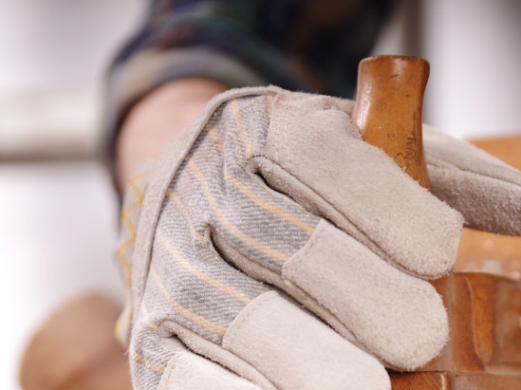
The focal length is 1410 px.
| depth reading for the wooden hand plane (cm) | 50 |
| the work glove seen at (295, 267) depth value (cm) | 45 |
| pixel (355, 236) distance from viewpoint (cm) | 46 |
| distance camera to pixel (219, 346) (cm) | 46 |
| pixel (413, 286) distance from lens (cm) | 46 |
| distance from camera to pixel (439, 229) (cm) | 46 |
